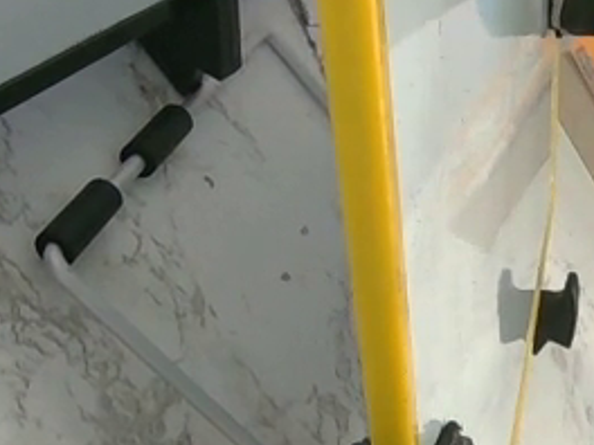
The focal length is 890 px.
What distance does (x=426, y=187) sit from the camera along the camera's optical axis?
0.134 meters

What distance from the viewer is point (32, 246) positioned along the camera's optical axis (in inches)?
8.96

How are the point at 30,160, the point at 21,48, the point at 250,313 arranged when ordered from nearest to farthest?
the point at 21,48
the point at 30,160
the point at 250,313

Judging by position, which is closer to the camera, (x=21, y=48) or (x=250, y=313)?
(x=21, y=48)

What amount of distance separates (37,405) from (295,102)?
164 millimetres

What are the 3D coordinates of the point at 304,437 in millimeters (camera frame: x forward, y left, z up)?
(261, -2, -64)

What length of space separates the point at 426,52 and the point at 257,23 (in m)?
0.212

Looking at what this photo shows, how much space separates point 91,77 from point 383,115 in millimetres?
187

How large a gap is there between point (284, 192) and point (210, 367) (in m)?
0.079

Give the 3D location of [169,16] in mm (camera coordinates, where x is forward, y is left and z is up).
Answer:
(264, 34, 57)

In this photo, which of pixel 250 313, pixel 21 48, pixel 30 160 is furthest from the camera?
pixel 250 313

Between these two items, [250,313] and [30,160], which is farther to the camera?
[250,313]

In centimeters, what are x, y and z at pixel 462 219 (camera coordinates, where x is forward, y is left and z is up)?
(17.5, -3.3, 0.1)

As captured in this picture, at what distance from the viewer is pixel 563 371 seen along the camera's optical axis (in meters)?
0.392

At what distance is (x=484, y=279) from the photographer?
21.2 centimetres

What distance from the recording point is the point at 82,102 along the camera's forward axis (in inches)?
10.27

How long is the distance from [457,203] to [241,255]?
0.397 ft

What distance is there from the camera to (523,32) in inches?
10.39

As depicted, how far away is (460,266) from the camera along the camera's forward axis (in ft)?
0.571

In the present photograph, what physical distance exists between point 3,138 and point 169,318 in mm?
61

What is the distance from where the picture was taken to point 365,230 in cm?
10.0

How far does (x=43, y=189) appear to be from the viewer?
0.238m
